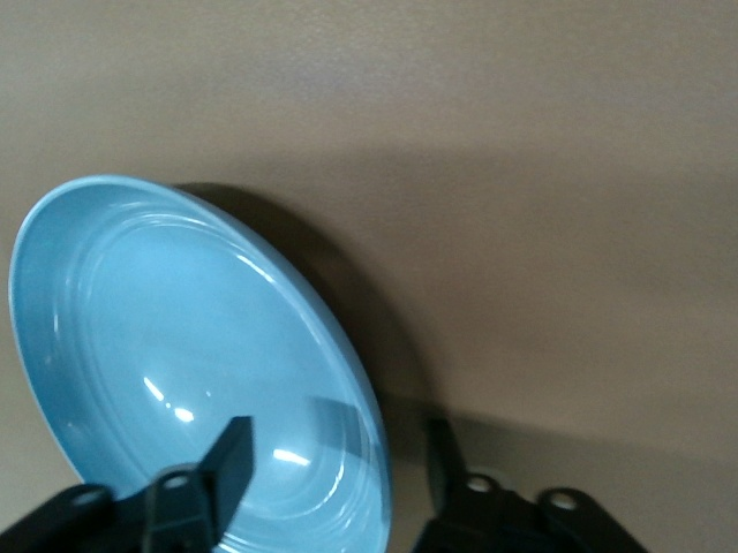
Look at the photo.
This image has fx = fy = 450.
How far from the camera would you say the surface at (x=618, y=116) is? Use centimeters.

10.3

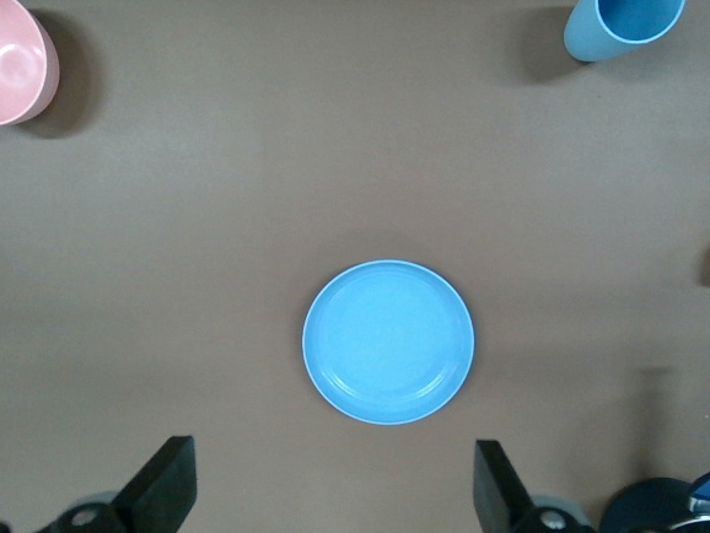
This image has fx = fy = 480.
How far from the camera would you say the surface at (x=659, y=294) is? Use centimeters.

54.5

